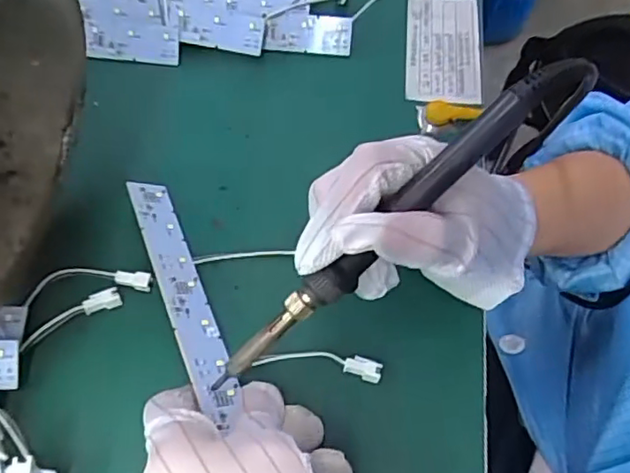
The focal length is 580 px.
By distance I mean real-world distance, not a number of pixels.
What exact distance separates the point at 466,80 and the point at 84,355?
0.295 metres

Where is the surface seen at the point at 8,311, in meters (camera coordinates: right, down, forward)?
(-0.163, 0.040, 0.311)

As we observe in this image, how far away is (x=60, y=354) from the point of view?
304 millimetres

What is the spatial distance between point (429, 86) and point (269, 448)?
26.9cm

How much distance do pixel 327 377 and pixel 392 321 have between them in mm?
46

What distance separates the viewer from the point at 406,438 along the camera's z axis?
0.983ft

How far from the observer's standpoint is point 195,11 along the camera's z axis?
406 mm

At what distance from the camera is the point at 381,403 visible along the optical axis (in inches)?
11.85

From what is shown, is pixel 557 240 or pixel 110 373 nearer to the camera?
pixel 110 373

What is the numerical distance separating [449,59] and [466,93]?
0.033 meters

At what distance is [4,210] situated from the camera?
320 millimetres

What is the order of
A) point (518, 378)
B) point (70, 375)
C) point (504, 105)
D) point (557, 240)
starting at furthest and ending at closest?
point (518, 378), point (557, 240), point (70, 375), point (504, 105)

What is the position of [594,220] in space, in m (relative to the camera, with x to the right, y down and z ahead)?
(0.163, -0.009, 0.340)

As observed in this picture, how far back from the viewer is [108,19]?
40.2cm

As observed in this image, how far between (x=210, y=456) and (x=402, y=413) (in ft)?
0.392

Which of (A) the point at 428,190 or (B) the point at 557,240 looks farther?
(B) the point at 557,240

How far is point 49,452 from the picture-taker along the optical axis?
0.277m

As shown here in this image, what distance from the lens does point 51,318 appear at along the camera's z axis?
312mm

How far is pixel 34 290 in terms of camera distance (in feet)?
1.055

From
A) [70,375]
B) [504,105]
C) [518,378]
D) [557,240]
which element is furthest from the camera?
[518,378]

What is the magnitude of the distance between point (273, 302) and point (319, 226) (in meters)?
0.096

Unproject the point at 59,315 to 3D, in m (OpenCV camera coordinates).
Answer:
(-0.137, 0.042, 0.314)

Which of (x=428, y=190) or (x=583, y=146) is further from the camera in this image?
(x=583, y=146)
